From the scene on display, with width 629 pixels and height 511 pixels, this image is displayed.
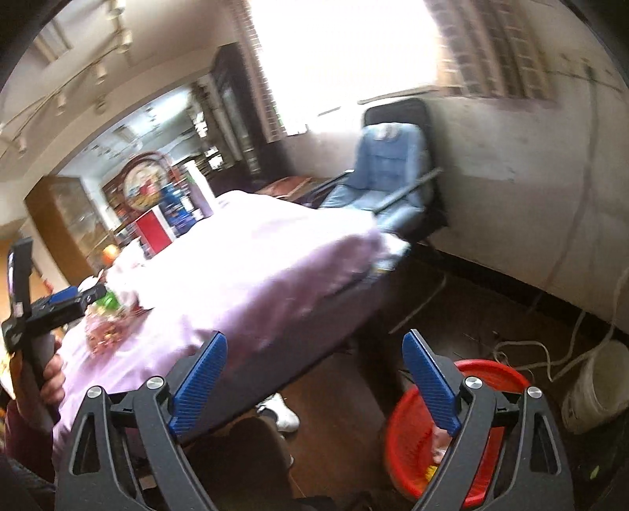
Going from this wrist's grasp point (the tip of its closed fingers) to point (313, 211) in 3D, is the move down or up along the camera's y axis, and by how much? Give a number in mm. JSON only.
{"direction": "up", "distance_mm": 122}

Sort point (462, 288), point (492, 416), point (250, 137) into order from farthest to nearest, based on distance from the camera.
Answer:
point (250, 137), point (462, 288), point (492, 416)

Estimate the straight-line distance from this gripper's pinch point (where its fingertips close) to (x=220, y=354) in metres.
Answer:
0.053

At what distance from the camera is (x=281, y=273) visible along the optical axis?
0.838 feet

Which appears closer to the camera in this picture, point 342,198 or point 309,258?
point 309,258

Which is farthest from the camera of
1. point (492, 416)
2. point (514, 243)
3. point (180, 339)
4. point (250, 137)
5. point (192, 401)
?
point (250, 137)

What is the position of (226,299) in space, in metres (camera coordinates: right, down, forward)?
(-0.100, 0.036, 0.256)

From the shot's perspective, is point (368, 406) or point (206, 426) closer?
point (206, 426)

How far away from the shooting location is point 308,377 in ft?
3.338

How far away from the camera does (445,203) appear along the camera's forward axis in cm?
94.9

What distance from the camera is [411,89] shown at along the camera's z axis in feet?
2.304

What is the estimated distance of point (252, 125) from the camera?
1.664 metres

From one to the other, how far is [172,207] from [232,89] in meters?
1.527

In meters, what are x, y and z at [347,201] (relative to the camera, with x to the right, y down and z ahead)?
(0.157, -0.325, 1.154)

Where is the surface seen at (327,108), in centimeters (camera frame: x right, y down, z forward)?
(6.5, -89.3, 114.6)

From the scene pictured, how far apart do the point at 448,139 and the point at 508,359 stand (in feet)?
2.941

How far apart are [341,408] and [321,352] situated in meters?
0.708

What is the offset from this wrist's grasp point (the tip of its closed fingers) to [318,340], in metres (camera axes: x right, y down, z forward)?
(0.002, 0.051, 0.154)

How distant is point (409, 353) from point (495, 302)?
1.124 metres

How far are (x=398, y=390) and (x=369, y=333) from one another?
260 millimetres

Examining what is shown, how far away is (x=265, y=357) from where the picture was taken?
0.245 m

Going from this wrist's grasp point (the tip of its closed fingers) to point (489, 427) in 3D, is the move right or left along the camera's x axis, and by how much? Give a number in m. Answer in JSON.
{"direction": "right", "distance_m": 0.051}

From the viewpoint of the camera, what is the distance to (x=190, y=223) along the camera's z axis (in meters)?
0.735

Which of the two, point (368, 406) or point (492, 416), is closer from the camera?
point (492, 416)

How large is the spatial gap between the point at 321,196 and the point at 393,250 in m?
0.965

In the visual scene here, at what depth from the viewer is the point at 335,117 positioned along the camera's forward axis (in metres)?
1.177

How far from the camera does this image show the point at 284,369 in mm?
272
